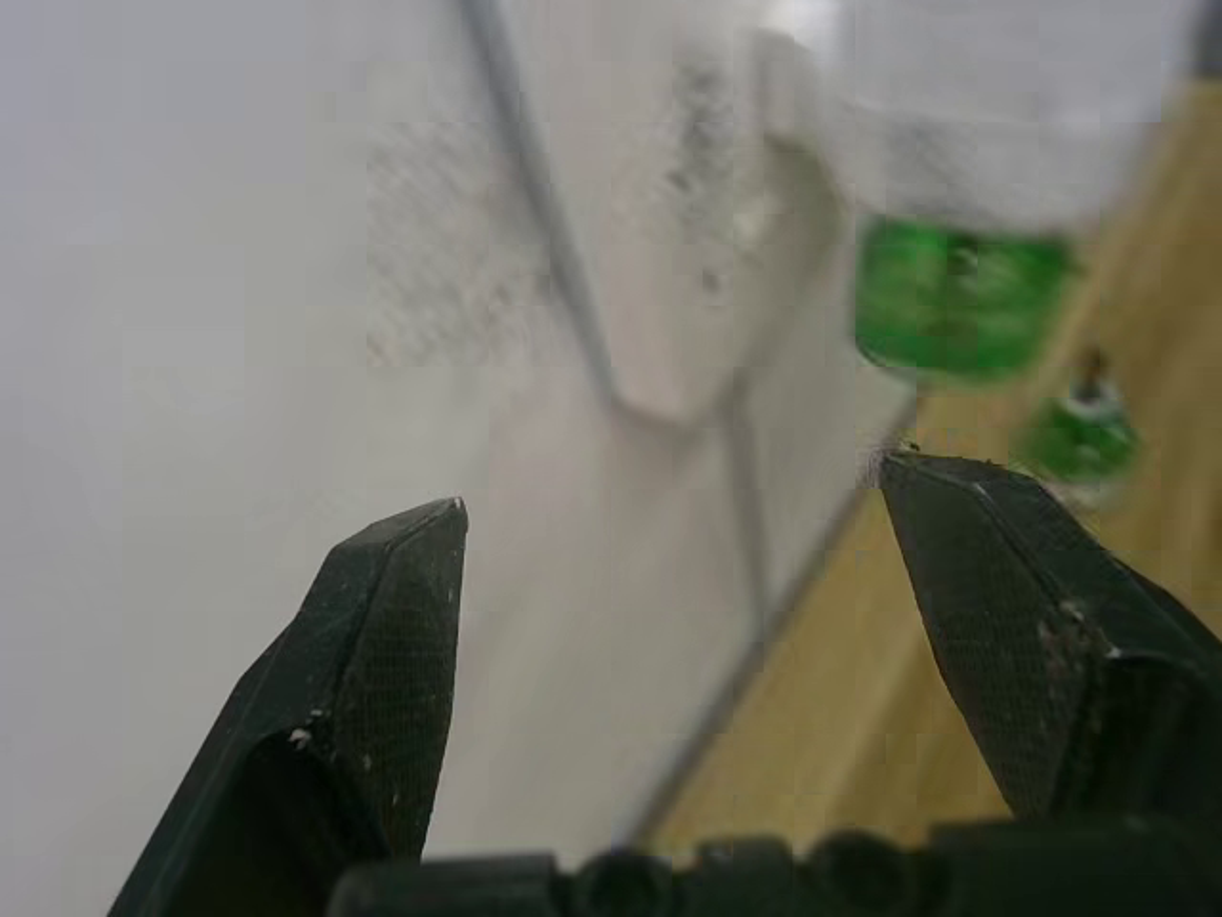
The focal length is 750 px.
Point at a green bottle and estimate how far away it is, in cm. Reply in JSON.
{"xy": [1079, 444], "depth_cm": 30.5}
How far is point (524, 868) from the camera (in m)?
0.052
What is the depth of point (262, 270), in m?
0.118
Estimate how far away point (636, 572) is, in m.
0.233
